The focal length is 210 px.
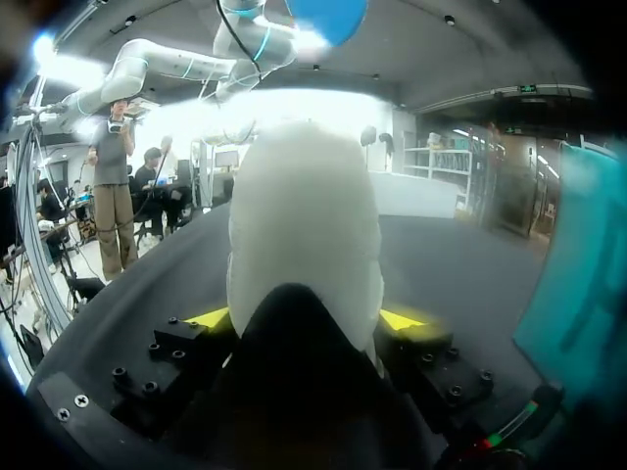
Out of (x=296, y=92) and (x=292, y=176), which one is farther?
(x=296, y=92)

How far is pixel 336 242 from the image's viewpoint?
83mm

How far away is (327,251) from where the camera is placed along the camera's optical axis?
0.083m

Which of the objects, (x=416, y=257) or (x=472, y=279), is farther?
(x=416, y=257)

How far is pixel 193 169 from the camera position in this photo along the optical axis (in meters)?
1.865

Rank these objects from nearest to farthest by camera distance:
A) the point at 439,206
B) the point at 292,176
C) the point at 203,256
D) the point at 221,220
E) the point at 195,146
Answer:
the point at 292,176 → the point at 203,256 → the point at 221,220 → the point at 439,206 → the point at 195,146

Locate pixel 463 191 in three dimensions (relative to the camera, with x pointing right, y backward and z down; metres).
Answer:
(2.664, -2.710, -0.786)

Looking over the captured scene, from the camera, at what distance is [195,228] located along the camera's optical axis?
1.144 ft

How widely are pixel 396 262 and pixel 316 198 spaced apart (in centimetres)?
19.0

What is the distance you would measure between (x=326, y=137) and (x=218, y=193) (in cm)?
431.5

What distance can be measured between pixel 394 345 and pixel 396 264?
0.166 meters

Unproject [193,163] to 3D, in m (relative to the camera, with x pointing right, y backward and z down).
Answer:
(-1.190, -1.832, -0.782)

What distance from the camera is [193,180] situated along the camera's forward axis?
1908mm

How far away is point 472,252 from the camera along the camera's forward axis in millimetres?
259

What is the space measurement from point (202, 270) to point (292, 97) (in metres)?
4.669

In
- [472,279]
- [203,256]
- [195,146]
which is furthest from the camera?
[195,146]

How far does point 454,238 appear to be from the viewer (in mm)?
319

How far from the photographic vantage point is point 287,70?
136.34 inches

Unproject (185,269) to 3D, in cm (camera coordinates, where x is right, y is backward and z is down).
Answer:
(-13.7, -20.4, 3.6)

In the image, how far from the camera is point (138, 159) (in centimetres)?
293.5

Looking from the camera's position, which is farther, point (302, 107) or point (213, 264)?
point (302, 107)

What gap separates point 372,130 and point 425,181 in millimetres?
4487

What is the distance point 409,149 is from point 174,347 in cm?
534.3
